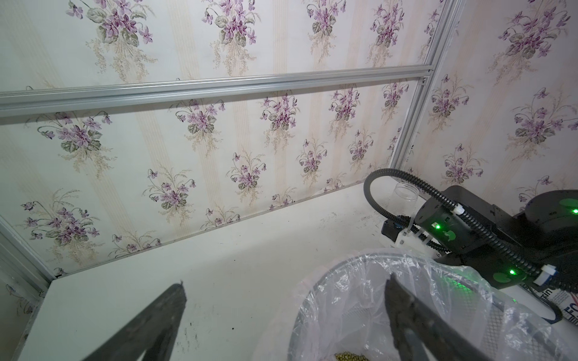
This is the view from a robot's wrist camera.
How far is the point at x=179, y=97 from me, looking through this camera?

43.1 cm

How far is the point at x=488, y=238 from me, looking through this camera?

22.9 cm

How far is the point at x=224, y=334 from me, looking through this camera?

40.3 cm

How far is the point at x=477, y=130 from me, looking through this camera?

64.7 cm

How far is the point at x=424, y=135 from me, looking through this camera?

80.1 cm

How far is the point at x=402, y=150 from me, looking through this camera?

87.4 cm

